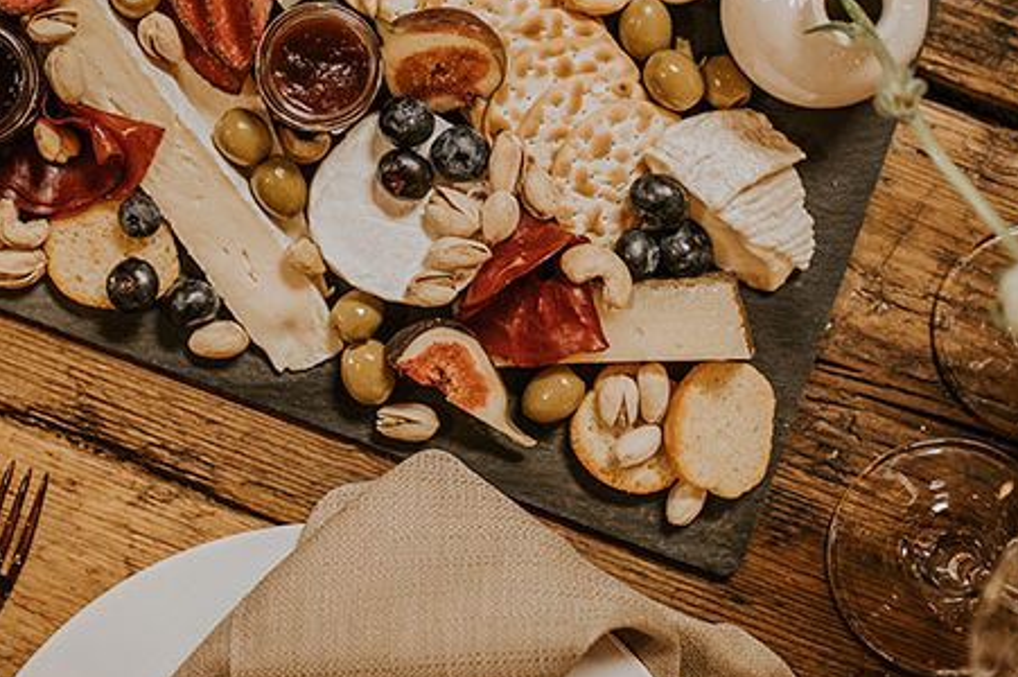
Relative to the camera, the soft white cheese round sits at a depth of 0.770 m.
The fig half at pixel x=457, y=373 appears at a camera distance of 0.756 m.
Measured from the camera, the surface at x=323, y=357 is 0.774 m away.
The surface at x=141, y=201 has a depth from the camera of 0.771 m.
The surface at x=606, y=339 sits 0.765 m from the camera.
